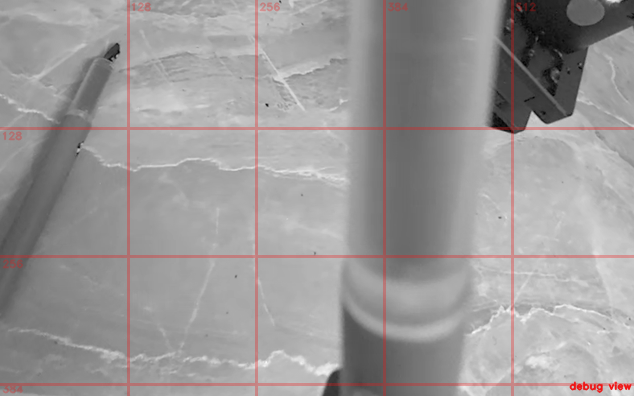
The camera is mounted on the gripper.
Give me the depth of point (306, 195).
~28.2 centimetres
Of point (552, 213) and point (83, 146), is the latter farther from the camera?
No
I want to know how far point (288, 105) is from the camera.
~29.6 centimetres
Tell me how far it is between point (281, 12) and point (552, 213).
~20.1 centimetres
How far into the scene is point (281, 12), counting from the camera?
~31.5 centimetres
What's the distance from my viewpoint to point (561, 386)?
~29.0 centimetres
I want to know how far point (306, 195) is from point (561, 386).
~16.3 centimetres
